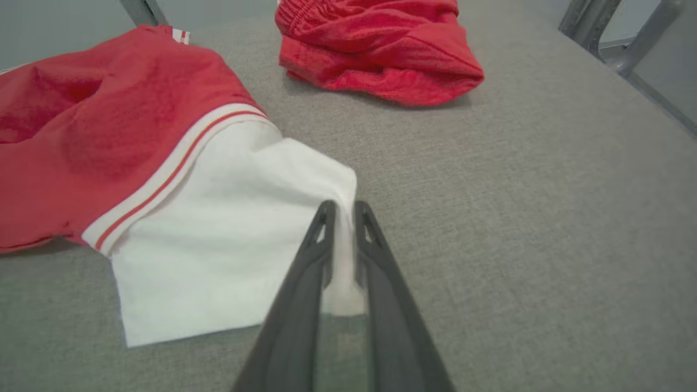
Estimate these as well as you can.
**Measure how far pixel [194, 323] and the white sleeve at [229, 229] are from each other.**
The segment joining pixel [194, 323] and the white sleeve at [229, 229] has a length of 4.6 cm.

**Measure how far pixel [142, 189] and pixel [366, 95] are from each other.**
The segment joining pixel [142, 189] and pixel [366, 95] has a length of 15.2 cm.

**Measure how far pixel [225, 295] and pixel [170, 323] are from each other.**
The segment joining pixel [225, 295] and pixel [170, 323] has a length of 2.9 cm.

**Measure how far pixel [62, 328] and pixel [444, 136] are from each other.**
The segment joining pixel [62, 328] and pixel [444, 136] has a length of 23.5 cm.

